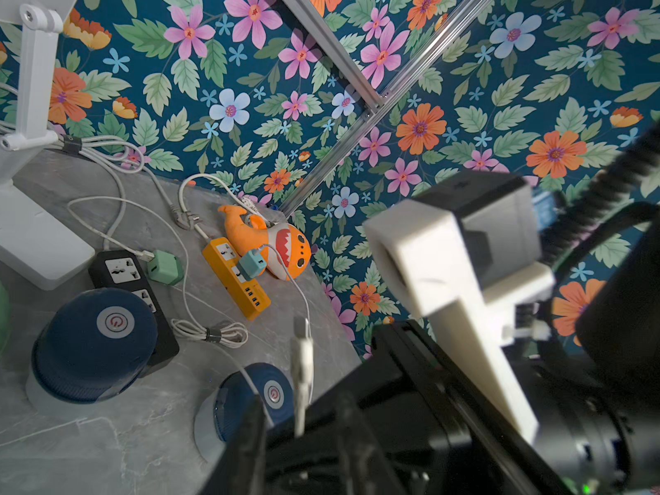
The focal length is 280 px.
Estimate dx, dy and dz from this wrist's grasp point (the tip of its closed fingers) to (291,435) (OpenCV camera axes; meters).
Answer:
(-0.008, 0.021, 0.017)

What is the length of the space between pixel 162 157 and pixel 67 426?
449 millimetres

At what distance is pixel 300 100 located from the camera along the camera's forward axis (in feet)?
2.054

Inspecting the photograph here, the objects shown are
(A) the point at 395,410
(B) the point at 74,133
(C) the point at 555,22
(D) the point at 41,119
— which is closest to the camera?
(A) the point at 395,410

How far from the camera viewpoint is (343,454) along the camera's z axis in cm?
7.2

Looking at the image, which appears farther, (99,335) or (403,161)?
(403,161)

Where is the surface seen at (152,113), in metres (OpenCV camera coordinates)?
(-0.317, -0.222, 0.464)

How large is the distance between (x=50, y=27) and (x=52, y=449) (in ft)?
1.127

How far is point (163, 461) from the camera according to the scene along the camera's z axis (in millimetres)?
288

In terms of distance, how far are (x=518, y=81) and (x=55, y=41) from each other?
0.787m

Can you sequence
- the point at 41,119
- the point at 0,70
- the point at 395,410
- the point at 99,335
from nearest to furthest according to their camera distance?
the point at 395,410 < the point at 99,335 < the point at 41,119 < the point at 0,70

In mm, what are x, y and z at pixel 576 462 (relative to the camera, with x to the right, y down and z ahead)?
(101, 83, 124)

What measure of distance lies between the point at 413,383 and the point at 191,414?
13.28 inches

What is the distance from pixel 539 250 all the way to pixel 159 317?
0.393m

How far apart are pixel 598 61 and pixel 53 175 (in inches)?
38.27

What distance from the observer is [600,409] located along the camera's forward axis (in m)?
0.134

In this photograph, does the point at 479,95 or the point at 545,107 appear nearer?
the point at 545,107

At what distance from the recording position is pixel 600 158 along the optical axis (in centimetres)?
57.7

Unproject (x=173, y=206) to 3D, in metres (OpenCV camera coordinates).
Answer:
(-0.307, -0.075, 0.512)

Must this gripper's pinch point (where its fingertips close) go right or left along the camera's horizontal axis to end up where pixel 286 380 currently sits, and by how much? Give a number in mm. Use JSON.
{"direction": "left", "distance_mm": 47}

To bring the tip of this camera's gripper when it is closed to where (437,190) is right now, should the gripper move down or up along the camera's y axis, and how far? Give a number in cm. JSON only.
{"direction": "up", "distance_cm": 7.0}

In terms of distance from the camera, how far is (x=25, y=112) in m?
0.222

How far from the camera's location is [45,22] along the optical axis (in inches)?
7.89

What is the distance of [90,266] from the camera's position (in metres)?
0.321

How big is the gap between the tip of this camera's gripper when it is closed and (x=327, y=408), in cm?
2.5

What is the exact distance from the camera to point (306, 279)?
743mm

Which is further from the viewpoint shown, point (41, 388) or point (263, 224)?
point (263, 224)
